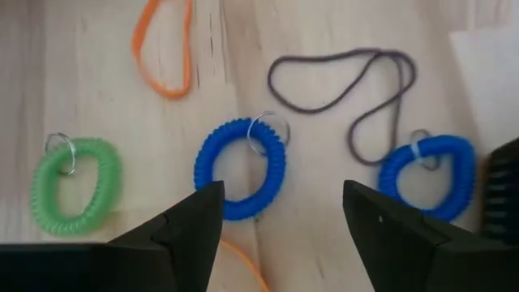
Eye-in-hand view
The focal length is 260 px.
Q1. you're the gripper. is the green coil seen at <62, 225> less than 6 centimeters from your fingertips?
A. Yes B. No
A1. B. No

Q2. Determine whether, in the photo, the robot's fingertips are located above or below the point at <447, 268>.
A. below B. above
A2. B. above

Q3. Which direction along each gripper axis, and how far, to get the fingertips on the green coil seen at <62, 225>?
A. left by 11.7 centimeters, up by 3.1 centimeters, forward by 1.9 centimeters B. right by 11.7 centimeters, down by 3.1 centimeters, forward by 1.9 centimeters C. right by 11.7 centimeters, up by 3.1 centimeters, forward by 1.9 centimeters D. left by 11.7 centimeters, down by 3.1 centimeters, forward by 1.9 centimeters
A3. D. left by 11.7 centimeters, down by 3.1 centimeters, forward by 1.9 centimeters

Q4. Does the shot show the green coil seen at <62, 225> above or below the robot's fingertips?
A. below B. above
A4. A. below

